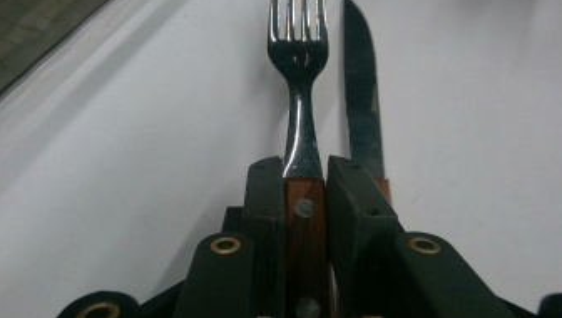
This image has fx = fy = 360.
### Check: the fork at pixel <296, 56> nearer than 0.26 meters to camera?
yes

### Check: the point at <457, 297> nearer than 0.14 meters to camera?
yes

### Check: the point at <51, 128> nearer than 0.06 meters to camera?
no

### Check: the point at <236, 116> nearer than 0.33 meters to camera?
yes

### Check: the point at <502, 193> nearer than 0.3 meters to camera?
yes

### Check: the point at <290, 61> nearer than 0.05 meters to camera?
no

